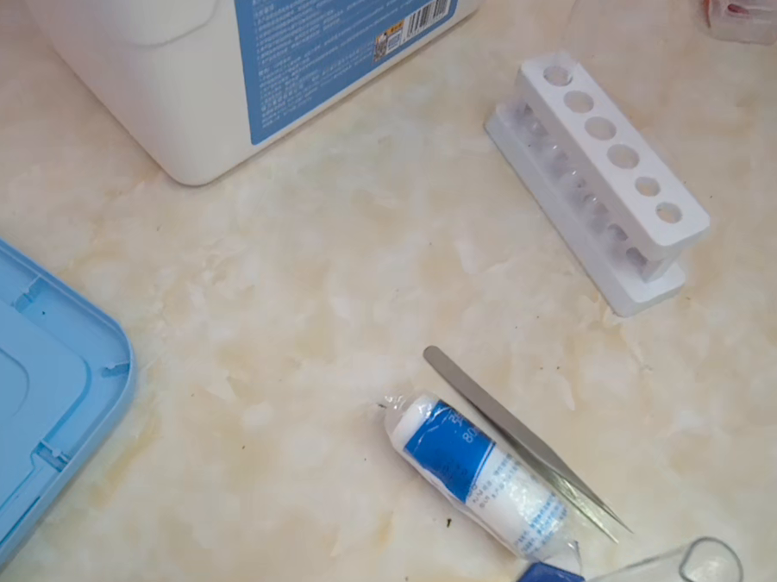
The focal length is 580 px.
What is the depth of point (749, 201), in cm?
37.6
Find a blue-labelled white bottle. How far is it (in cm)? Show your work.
Position in the image: (495, 489)
Opposite edges: (460, 504), (504, 452)
Apparent size = √((504 − 460)² + (504 − 452)²) = 68 px
Actual size ≈ 3.0 cm
Depth = focal length × actual size / apparent size = 580 × 3.0 / 68 = 25.6 cm
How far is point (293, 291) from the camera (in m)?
0.337
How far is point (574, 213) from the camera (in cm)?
34.4
